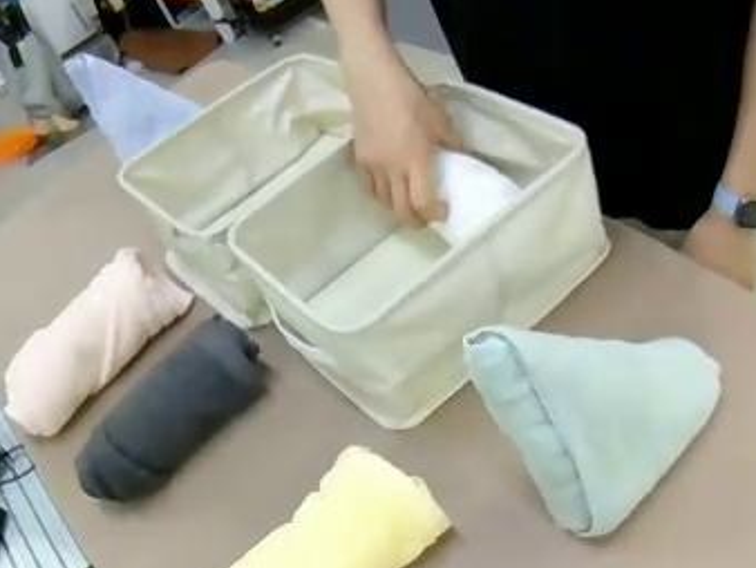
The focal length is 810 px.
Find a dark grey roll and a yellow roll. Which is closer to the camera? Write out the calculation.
Dark grey roll: at (206, 379), depth ~ 75.0 cm
Yellow roll: at (370, 517), depth ~ 59.0 cm
Compare the depths: 59.0 < 75.0
Closer: yellow roll
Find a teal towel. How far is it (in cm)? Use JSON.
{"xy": [600, 417], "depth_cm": 50.3}
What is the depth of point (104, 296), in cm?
86.0
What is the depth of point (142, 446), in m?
0.737
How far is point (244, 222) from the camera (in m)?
0.750
